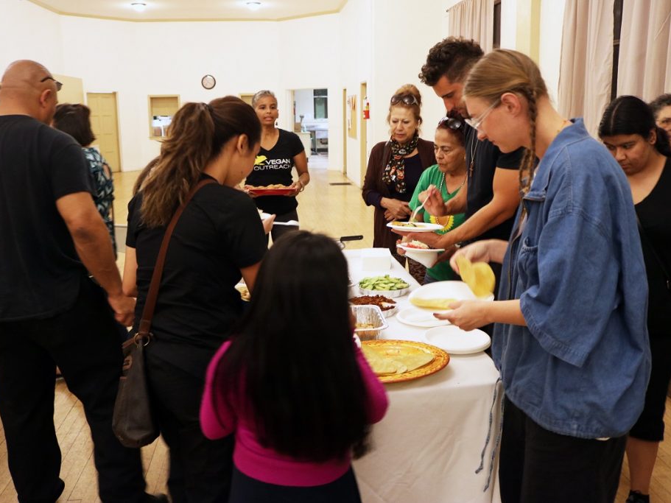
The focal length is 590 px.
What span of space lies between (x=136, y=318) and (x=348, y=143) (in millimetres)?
13237

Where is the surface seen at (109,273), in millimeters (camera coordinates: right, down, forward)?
(-783, 77, 2044)

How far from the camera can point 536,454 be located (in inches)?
54.6

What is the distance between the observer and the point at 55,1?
13.5m

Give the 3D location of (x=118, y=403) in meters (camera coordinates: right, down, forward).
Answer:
(-0.62, 0.44, 1.69)

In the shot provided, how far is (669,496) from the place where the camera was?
234 centimetres

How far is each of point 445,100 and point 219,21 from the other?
15.0 meters

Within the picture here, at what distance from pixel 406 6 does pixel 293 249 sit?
1000 cm

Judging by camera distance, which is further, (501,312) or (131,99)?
(131,99)

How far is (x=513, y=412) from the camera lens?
5.18 ft

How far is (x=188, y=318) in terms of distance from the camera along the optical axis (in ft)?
5.27

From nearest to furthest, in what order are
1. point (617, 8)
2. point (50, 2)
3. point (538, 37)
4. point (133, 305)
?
1. point (133, 305)
2. point (617, 8)
3. point (538, 37)
4. point (50, 2)

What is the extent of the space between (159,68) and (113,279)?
604 inches

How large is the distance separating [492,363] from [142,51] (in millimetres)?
16125

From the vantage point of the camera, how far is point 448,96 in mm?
2411

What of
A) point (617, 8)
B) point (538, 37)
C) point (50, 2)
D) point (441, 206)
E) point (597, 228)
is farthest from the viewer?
point (50, 2)

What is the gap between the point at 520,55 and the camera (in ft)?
4.35

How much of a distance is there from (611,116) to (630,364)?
112 centimetres

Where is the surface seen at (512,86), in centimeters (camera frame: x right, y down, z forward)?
(39, -37, 129)

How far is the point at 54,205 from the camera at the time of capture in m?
1.98

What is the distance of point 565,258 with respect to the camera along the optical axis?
1179 mm

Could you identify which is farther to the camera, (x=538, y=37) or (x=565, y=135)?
(x=538, y=37)

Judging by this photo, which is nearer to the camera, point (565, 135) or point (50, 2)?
point (565, 135)
